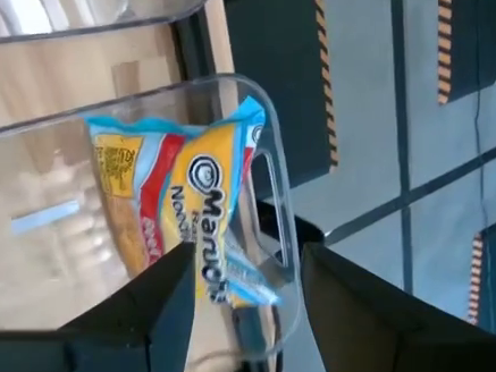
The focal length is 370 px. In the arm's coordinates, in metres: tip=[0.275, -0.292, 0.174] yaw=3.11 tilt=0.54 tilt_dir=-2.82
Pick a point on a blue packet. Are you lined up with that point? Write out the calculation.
Blue packet: at (178, 205)
Going straight down, the gripper lands at: (122, 192)
Error right in the image ≈ 0.021 m
Error up in the image ≈ -0.003 m
Image right, in the arm's axes = (cos(yaw), sin(yaw)) = (cos(3.11), sin(3.11)) = (-1.000, 0.032)
Image up, in the arm's axes = (-sin(yaw), cos(yaw)) = (-0.032, -1.000)
Move = error right · image right + error up · image up = 0.021 · (-1.000, 0.032) + (-0.003) · (-0.032, -1.000) = (-0.021, 0.004) m
Target = tip + move = (0.275, -0.292) + (-0.021, 0.004) = (0.254, -0.288) m
Distance to move = √((-0.021)² + 0.004²) = 0.021 m
Lined up (within 0.02 m)? 0.021 ≥ 0.02, so no
